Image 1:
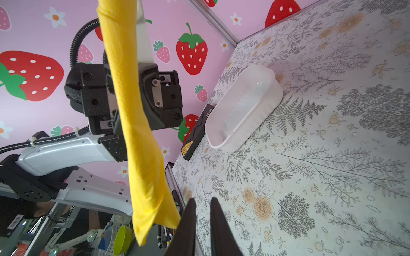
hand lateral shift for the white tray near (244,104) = right: 0.144 m
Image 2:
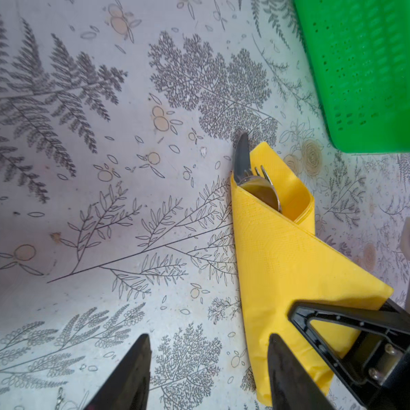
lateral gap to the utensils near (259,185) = right: 0.041 m
